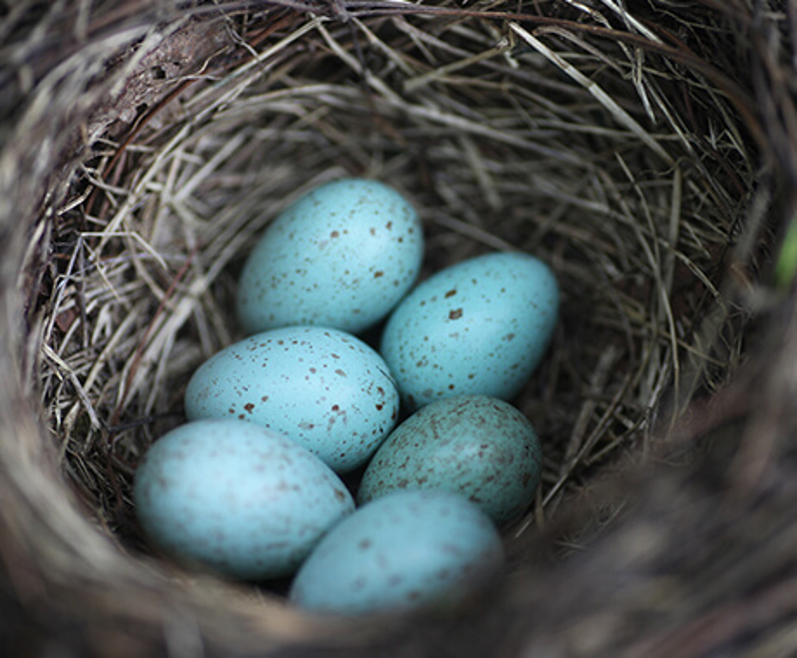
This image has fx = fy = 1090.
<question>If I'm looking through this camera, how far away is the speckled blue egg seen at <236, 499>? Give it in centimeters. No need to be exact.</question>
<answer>Estimated at 13 cm.</answer>
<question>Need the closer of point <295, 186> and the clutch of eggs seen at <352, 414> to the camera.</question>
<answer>That would be the clutch of eggs seen at <352, 414>.</answer>
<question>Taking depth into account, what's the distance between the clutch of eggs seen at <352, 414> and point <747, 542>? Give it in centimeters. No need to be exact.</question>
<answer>Close to 6 cm.</answer>
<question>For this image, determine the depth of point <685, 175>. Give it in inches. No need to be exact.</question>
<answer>Depth: 6 in.</answer>
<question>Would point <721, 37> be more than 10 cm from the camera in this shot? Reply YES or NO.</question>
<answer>YES</answer>
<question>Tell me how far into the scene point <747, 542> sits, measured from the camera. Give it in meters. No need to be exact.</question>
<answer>I'd estimate 0.11 m.</answer>
